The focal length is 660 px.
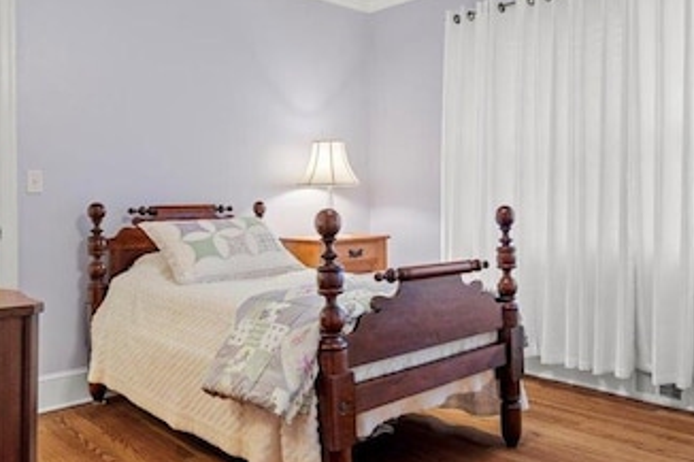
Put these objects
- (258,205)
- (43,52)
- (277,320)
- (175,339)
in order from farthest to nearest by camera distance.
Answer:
(258,205)
(43,52)
(175,339)
(277,320)

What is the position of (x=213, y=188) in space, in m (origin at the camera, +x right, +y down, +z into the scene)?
(-0.80, -0.26, 4.18)

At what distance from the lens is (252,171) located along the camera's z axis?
14.3 ft

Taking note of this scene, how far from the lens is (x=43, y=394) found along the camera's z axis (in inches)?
141

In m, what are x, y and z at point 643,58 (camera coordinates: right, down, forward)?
(1.54, -0.89, 3.26)

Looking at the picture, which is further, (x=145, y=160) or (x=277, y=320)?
(x=145, y=160)

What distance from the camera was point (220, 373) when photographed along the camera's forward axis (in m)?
2.40

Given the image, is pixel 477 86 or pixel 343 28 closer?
pixel 477 86

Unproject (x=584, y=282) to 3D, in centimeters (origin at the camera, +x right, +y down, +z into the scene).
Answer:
(130, 28, 350)

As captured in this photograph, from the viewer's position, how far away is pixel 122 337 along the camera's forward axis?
3.37 metres

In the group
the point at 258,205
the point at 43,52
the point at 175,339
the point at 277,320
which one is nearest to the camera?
the point at 277,320

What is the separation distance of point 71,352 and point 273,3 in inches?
96.8

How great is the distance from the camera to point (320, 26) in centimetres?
468

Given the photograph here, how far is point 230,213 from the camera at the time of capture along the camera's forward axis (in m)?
4.21

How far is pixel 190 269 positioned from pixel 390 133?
2.08 meters

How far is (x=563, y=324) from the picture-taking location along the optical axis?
3.65m

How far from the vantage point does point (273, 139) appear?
14.6ft

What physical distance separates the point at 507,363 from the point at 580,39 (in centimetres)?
187

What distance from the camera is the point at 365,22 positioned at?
498 centimetres

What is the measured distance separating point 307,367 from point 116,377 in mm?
1617

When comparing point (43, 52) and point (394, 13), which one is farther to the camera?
point (394, 13)

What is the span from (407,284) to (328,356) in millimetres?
425

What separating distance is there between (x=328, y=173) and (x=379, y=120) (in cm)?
80
